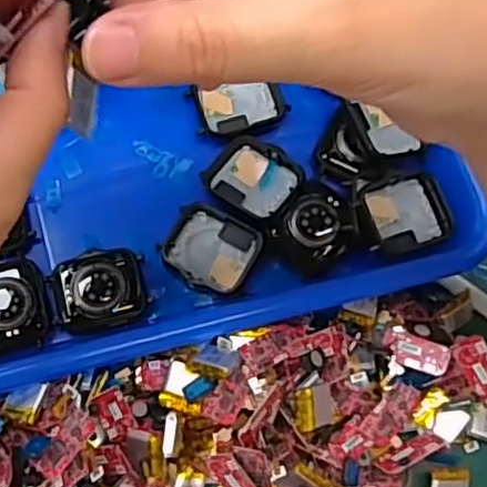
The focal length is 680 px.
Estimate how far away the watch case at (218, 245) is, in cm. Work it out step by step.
Edge pixels: (170, 233), (249, 274)
Actual size ≈ 4.3 cm
Size in pixels = √((249 - 170)² + (274 - 233)²) = 89 px
Depth = focal length × actual size / size in pixels = 680 × 4.3 / 89 = 32.9 cm
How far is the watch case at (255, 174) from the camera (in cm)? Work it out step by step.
Edge pixels: (222, 152), (284, 206)
Actual size ≈ 4.0 cm
Size in pixels = √((284 - 222)² + (206 - 152)²) = 82 px
Depth = focal length × actual size / size in pixels = 680 × 4.0 / 82 = 33.2 cm
